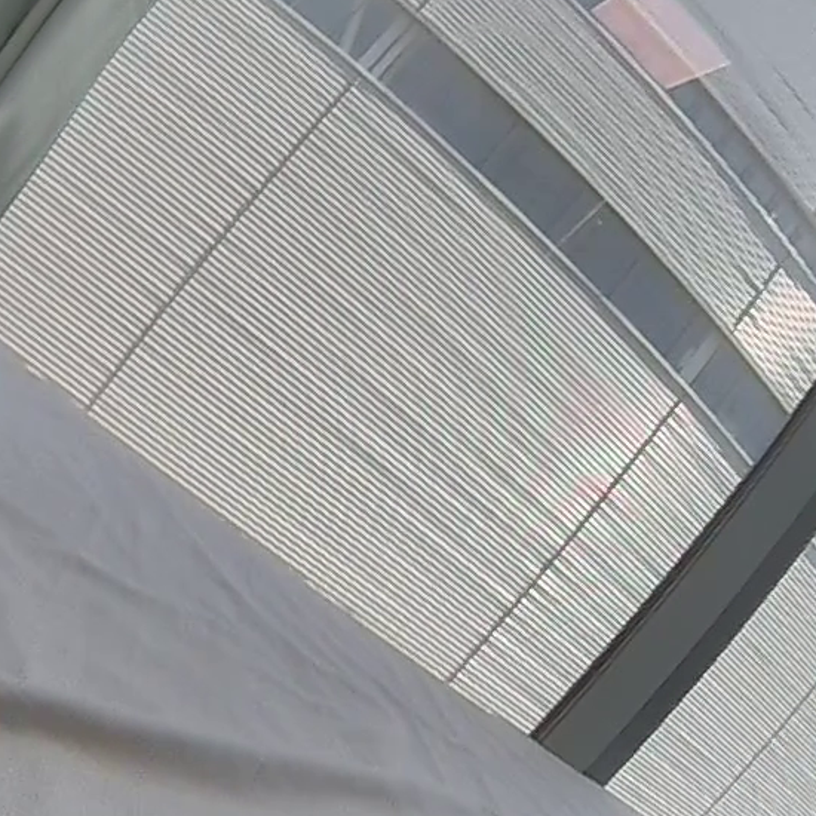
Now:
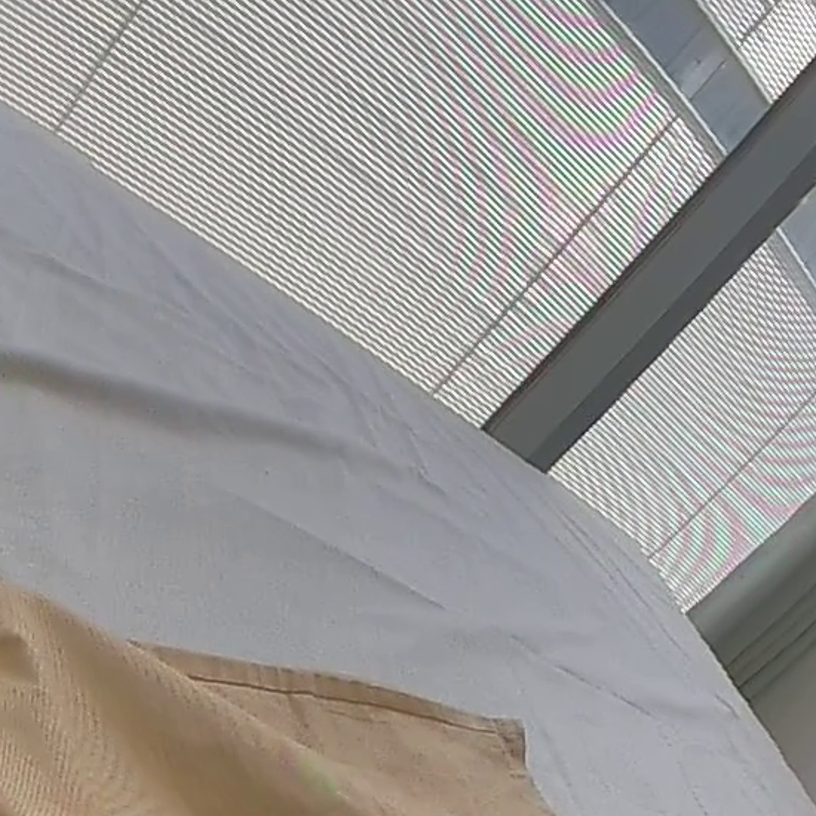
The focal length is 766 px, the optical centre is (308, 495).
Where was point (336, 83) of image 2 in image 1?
[375, 385]
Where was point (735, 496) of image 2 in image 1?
[788, 801]
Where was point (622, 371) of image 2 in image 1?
[671, 681]
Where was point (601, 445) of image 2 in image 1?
[649, 761]
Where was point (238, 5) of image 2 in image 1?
[280, 301]
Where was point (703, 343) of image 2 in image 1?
[751, 644]
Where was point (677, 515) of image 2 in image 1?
out of view
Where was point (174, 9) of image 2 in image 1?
[215, 302]
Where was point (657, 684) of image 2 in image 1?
out of view
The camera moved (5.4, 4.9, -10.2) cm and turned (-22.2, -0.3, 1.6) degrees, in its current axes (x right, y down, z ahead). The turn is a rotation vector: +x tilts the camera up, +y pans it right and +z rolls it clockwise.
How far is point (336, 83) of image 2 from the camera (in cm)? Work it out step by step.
Same point in image 1: (375, 385)
Lens distortion: too large to triangulate
Depth by eye: about 111.2 cm
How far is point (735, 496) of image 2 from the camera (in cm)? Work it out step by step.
Same point in image 1: (788, 801)
Lens distortion: too large to triangulate
Depth by eye: about 166.7 cm
